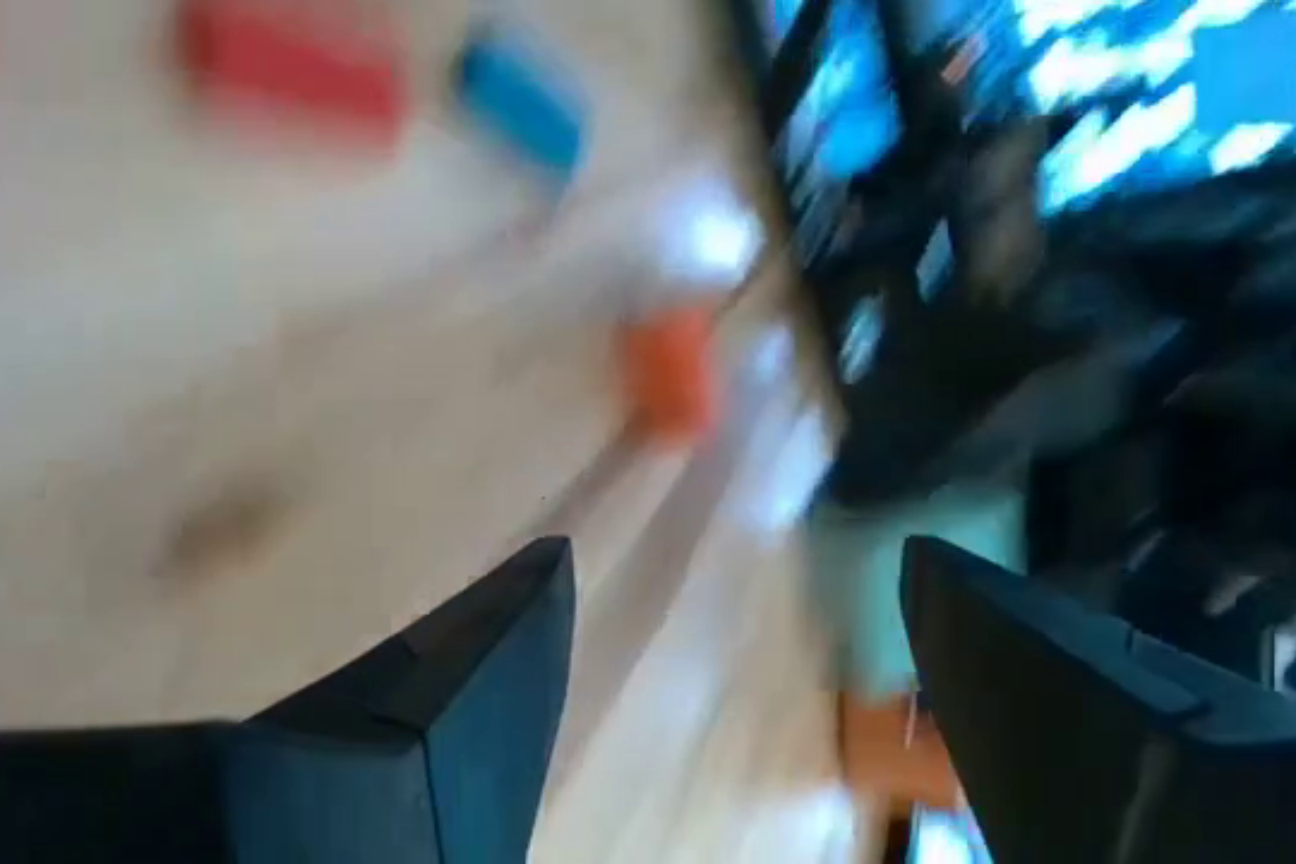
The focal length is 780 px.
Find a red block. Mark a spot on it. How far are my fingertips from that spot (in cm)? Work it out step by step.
Where the fingertips would meet: pixel (752, 568), depth: about 10.9 cm
Red block: pixel (272, 58), depth: about 21.3 cm
Forward = object depth - fingertip depth = 21.3 - 10.9 = 10.4 cm
Right of the fingertips: about -12.1 cm
Down from the fingertips: about -12.2 cm
Distance = sqrt(forward^2 + right^2 + down^2) = sqrt(10.4^2 + (-12.1)^2 + (-12.2)^2) = 20.1 cm
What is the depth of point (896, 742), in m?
0.49
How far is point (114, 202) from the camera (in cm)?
18.0
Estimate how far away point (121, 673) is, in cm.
16.9
